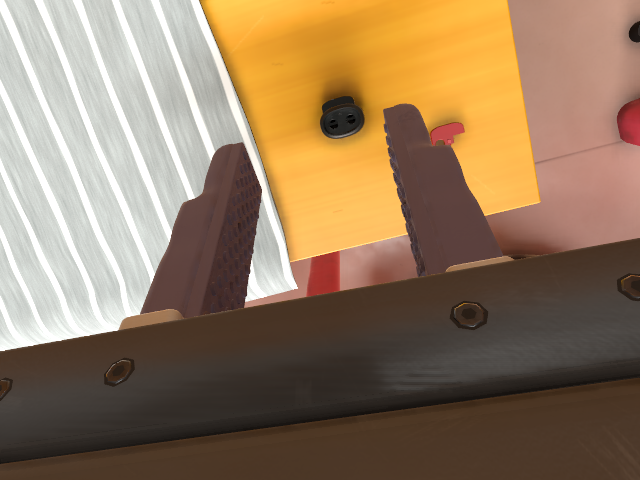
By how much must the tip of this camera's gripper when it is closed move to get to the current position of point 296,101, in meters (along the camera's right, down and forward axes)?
(-0.012, -0.043, 0.088)

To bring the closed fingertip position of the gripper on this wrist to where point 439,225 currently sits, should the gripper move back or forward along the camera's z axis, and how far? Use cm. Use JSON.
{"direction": "back", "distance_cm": 5.8}

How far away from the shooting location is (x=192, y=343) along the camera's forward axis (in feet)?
0.222

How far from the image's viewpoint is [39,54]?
0.242m

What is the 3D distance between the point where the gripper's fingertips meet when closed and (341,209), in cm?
10.2

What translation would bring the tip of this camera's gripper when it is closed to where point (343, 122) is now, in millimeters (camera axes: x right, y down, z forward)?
(12, -31, 81)

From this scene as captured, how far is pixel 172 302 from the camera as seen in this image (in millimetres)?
94

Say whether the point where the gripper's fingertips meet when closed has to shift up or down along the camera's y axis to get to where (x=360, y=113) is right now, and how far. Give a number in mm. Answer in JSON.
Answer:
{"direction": "up", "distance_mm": 34}

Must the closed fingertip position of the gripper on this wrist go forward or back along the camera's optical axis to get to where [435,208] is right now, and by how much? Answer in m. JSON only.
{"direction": "back", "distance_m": 0.053}

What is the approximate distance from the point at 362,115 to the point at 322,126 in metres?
0.021

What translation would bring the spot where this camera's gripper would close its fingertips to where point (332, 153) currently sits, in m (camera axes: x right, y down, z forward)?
(0.007, -0.017, 0.093)

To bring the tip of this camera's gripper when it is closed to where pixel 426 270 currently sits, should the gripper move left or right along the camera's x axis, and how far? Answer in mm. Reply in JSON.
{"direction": "right", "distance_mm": 21}

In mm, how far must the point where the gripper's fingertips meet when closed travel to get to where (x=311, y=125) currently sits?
96

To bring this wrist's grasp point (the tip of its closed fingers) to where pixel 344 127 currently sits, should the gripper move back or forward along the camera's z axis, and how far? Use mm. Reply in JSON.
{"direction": "forward", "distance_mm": 82}

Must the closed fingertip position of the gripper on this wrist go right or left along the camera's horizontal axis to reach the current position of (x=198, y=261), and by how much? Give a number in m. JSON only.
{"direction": "left", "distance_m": 0.027}

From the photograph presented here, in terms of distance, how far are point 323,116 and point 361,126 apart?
0.065ft

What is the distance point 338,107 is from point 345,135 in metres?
0.014

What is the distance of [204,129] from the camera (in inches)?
9.59

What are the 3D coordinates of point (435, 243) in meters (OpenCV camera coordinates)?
(0.023, 0.001, 0.090)

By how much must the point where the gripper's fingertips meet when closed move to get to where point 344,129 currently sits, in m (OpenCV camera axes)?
(0.013, -0.027, 0.082)
